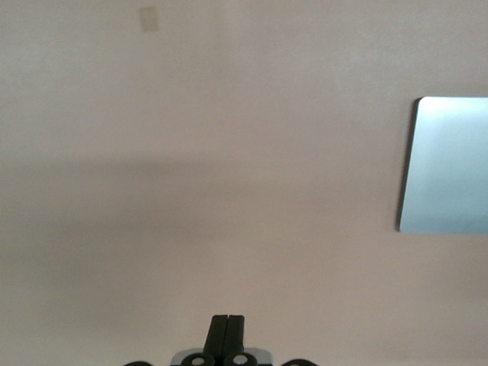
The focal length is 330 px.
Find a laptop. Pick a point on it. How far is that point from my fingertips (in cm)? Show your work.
Where the fingertips would meet: at (228, 334), depth ≈ 16.4 cm
Laptop: at (462, 187), depth ≈ 51.2 cm
Forward = object depth - fingertip depth = 51.2 - 16.4 = 34.8 cm
Right of the fingertips ≈ 34.3 cm
Down from the fingertips ≈ -9.5 cm
Straight-line distance = √(forward² + right² + down²) = √(34.8² + 34.3² + (-9.5)²) = 49.8 cm
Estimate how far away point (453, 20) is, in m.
0.444
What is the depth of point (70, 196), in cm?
52.6
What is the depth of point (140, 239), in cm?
54.8
